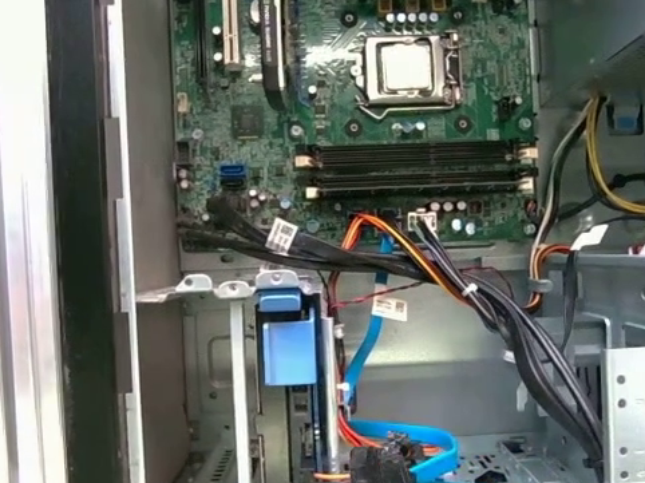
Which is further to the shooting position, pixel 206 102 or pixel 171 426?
pixel 206 102

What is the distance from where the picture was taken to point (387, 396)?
376 millimetres

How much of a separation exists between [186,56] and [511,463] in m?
0.35

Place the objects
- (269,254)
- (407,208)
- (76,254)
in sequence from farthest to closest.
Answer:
(407,208)
(269,254)
(76,254)

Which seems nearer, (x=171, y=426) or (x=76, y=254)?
(x=76, y=254)

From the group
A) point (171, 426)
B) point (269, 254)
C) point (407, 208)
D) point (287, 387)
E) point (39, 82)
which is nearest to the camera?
point (287, 387)

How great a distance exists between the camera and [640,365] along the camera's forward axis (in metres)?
0.21

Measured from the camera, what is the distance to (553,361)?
273mm

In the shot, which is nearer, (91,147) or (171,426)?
(91,147)

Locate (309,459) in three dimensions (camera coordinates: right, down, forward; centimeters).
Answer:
(-0.5, 9.3, 22.4)

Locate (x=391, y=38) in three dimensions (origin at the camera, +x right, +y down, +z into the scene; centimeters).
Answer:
(4.7, -13.8, 36.2)

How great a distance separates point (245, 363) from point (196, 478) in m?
0.13

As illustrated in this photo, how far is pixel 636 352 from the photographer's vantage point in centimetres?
21.3

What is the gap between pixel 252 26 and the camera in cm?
36.1

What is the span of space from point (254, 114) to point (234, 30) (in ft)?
0.18

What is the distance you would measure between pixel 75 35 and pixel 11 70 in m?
0.22

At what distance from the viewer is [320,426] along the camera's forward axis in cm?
22.8

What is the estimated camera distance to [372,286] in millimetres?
354

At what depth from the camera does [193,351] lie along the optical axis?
0.37 meters

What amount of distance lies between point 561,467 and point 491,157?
21.0 cm

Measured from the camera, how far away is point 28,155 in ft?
1.25

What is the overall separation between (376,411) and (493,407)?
8.5 cm

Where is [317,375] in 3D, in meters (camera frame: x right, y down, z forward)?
(-0.002, 0.057, 0.225)
